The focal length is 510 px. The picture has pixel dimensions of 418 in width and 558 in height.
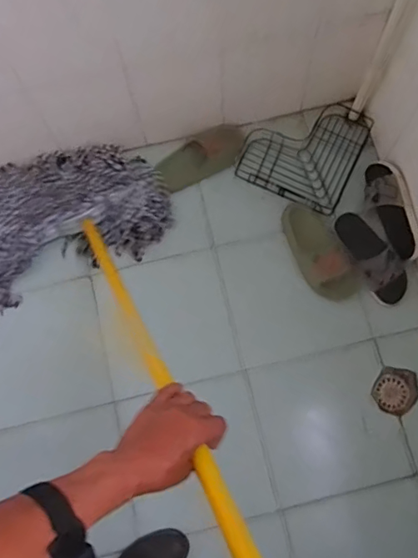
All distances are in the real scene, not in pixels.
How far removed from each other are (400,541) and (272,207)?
0.79 meters

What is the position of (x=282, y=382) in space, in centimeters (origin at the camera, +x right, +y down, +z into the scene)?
(16.3, 22.8, 112.4)

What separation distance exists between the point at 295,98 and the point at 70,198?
58.5 cm

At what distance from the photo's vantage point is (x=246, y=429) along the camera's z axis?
1.09 meters

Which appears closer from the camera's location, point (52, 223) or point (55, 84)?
point (55, 84)

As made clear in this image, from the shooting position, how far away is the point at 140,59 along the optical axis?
1.04 m

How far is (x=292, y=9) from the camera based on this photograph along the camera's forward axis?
3.332 ft

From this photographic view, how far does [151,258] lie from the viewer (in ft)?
4.02

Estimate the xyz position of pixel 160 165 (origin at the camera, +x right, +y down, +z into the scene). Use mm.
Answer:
(-118, -274, 1260)

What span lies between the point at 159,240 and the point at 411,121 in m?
0.61

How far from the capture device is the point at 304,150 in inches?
50.03

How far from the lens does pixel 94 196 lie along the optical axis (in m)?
1.21

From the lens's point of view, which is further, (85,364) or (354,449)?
(85,364)

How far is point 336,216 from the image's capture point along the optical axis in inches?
47.62

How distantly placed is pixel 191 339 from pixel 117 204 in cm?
36.4

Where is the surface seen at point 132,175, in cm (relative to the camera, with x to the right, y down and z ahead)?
(-18.0, -24.3, 122.9)

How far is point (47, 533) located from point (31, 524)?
0.01 metres

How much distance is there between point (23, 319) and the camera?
1192 millimetres

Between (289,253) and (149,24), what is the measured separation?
54.5cm

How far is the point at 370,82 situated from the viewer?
115.9 cm
